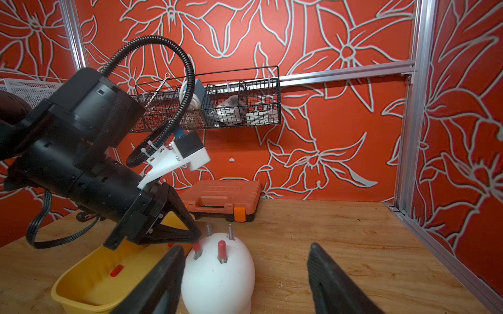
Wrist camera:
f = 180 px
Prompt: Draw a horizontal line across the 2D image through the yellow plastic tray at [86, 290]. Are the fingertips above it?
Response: Yes.

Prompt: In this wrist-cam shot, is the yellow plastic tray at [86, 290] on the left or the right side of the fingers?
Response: Left.

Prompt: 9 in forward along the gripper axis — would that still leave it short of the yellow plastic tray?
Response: No.

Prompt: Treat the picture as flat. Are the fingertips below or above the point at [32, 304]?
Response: Above.

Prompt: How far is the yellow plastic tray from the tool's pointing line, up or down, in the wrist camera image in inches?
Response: 11.3 in down.

